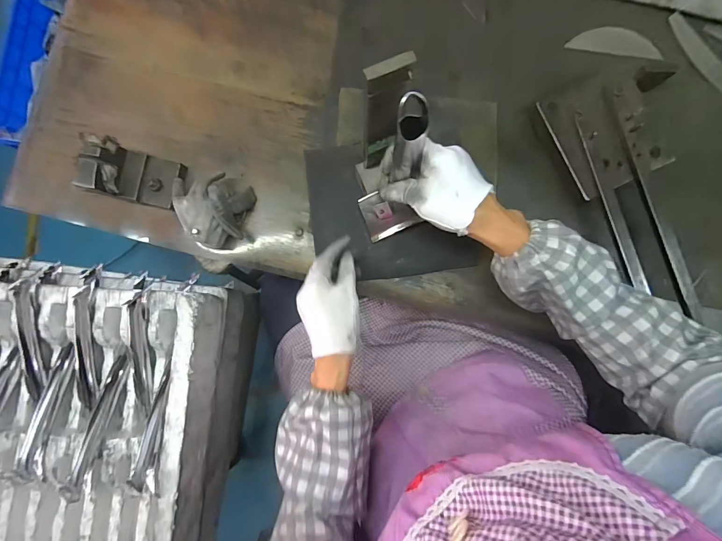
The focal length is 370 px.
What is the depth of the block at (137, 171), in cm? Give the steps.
Opposite edges: (80, 150), (186, 178)
Actual span: about 13.7 cm
Span in pixels = sqrt((186 - 80)^2 + (178 - 150)^2) = 110 px
Depth = focal length * actual span / span in pixels = 370 * 13.7 / 110 = 46.1 cm
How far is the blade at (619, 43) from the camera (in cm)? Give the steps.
Opposite edges: (564, 44), (663, 58)
Actual span: about 13.0 cm
Span in pixels = sqrt((663 - 564)^2 + (58 - 44)^2) = 100 px
Depth = focal length * actual span / span in pixels = 370 * 13.0 / 100 = 48.1 cm
